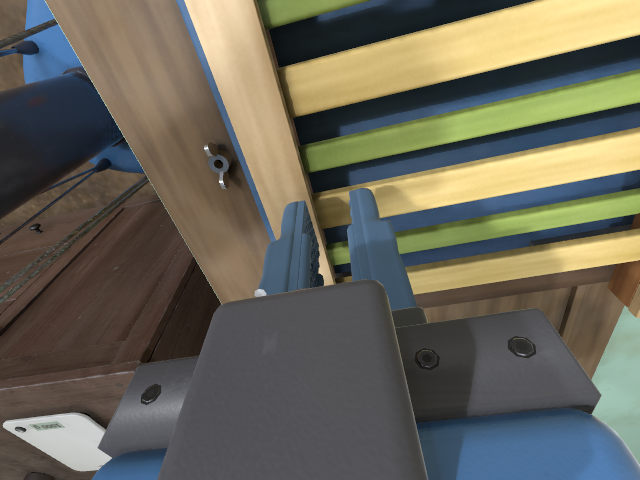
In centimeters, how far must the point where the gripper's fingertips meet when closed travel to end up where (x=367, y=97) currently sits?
5.9

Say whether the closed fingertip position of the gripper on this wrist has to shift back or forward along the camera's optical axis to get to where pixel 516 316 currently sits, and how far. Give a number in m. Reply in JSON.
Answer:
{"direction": "back", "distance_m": 0.090}

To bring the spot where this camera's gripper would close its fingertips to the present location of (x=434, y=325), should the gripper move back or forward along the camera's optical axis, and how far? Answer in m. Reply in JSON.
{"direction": "back", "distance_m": 0.087}

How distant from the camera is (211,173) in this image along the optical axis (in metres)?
0.24

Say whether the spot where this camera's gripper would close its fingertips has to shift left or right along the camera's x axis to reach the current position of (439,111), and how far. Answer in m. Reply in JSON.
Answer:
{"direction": "right", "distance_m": 0.065}

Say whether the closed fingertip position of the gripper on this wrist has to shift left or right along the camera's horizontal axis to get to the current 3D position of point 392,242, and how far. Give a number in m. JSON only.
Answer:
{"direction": "right", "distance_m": 0.018}

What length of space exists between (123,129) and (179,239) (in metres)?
0.70

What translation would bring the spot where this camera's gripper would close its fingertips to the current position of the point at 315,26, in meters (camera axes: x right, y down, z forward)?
(-0.009, -0.102, 0.014)

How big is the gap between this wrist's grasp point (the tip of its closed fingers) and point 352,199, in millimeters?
20

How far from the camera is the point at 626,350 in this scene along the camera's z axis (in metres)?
0.37

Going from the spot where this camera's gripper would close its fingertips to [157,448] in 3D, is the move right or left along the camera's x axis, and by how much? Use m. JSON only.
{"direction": "left", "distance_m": 0.039}

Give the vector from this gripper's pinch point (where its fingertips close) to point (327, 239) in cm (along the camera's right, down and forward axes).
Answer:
(0.0, 0.9, 9.4)

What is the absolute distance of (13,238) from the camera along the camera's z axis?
1.14 meters

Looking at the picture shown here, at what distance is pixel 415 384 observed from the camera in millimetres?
62

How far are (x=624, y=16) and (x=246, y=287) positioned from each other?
11.56 inches

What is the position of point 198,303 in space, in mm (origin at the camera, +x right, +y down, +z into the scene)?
(-280, 146, 752)

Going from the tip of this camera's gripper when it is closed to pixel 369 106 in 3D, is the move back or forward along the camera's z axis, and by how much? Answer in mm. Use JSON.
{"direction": "forward", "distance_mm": 37}

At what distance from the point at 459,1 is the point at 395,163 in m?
0.09

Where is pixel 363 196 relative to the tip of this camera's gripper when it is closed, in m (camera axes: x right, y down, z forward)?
(0.012, -0.009, -0.018)

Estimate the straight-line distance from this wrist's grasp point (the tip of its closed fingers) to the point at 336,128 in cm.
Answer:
7.4
